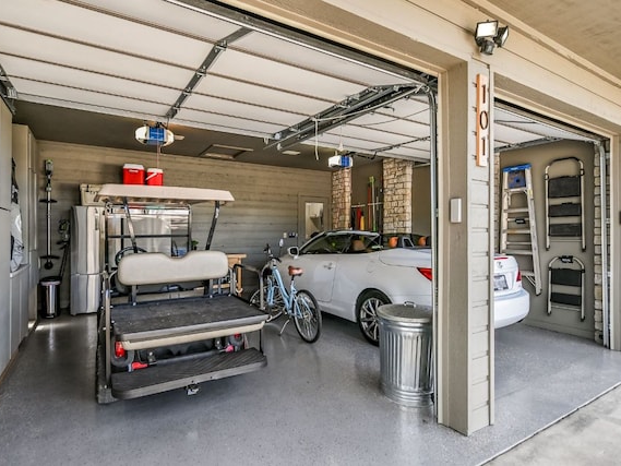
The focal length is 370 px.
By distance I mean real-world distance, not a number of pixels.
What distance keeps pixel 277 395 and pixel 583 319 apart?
172 inches

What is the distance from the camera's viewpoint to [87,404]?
2.89 m

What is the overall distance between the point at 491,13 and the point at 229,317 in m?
3.09

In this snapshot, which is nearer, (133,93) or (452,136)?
(452,136)

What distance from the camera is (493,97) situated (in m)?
3.01

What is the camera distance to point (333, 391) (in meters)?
3.23

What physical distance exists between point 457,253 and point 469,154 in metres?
0.70

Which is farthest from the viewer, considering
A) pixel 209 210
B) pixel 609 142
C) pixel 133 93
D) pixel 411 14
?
pixel 209 210

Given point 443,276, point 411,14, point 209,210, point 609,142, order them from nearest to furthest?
point 411,14 → point 443,276 → point 609,142 → point 209,210

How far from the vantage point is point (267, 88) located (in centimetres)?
332

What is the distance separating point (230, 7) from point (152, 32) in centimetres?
60

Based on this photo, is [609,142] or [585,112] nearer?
[585,112]

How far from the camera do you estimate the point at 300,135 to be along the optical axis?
491 centimetres

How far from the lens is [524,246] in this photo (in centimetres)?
566

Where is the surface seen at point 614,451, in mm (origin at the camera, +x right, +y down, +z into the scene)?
(1971, 1415, 2438)

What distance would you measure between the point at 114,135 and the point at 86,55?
371 centimetres

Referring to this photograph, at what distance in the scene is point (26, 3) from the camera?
6.66ft

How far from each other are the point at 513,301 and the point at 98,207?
637cm

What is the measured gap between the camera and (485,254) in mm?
2665

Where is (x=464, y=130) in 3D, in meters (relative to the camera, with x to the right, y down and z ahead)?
(1.07, -0.71, 2.58)

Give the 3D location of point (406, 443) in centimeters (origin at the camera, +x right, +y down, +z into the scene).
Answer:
(64, 140, 246)

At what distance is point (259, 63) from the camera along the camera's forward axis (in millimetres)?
2827

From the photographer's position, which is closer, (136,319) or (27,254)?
(136,319)
